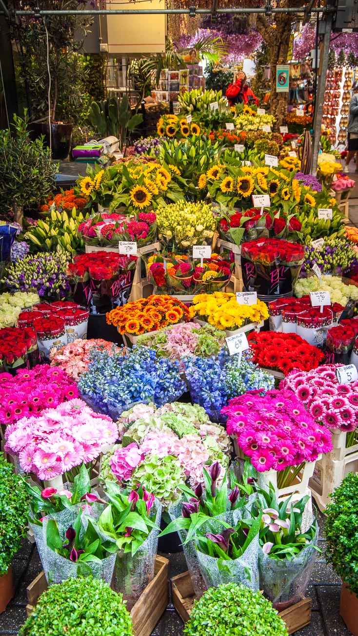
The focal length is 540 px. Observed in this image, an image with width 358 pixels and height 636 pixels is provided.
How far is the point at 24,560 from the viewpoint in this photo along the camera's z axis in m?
2.27

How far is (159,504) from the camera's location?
6.12ft

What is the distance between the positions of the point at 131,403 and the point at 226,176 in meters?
2.77

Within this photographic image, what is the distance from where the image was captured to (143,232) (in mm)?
3809

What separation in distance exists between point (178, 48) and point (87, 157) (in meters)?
8.67

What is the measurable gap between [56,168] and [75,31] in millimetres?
4516

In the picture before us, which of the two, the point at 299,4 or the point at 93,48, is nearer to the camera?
the point at 299,4

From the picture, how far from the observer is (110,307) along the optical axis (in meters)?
3.48

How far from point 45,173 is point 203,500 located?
329 cm

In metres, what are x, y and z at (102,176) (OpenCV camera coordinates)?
(-0.66, -1.21, 4.59)

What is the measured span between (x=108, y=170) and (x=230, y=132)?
269 cm

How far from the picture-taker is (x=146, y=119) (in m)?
8.76

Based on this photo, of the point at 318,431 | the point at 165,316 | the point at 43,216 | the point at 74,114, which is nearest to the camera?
the point at 318,431

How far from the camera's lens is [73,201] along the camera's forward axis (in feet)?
15.5

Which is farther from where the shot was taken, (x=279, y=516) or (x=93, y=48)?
(x=93, y=48)

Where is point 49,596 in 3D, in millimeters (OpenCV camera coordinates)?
(-368, 789, 1514)

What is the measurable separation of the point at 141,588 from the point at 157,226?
8.84ft

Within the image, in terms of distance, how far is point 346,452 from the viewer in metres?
2.44

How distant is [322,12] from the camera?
4410mm

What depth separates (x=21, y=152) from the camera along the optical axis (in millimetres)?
4195

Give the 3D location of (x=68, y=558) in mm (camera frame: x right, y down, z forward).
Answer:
(-351, 763, 1695)

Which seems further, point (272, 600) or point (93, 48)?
point (93, 48)

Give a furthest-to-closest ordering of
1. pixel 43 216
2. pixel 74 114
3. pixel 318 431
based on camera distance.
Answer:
pixel 74 114 → pixel 43 216 → pixel 318 431
